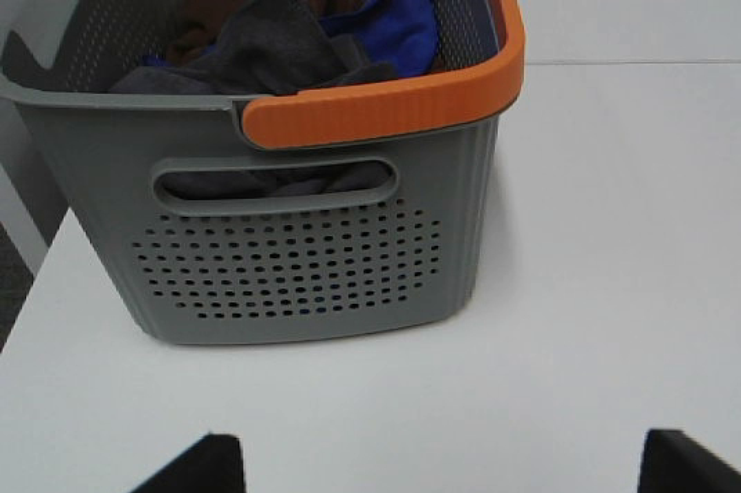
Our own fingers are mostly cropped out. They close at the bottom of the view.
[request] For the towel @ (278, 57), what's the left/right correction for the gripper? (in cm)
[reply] left by 10.4
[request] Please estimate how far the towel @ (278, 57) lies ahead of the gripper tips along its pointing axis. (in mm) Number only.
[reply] 394
